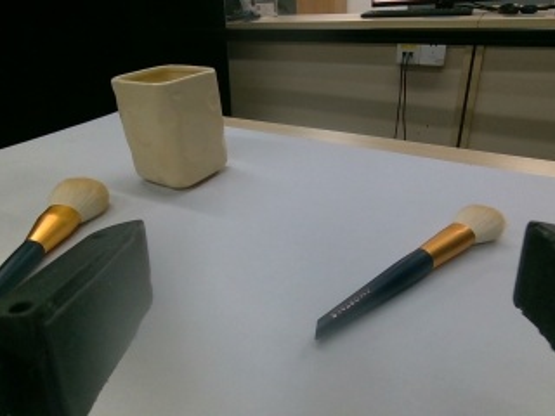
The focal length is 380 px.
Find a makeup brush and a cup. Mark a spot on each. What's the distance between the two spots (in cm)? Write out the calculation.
Makeup brush: at (477, 224), depth ≈ 27.6 cm
Cup: at (169, 104), depth ≈ 34.0 cm
Difference across the image ≈ 27.0 cm
Depth difference = 34.0 − 27.6 = 6.4 cm
Distance = √(difference across the image² + depth difference²) = √(27.0² + 6.4²) = 27.7 cm
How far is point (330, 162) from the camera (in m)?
0.432
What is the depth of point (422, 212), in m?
0.328
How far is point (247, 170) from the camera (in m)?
0.421
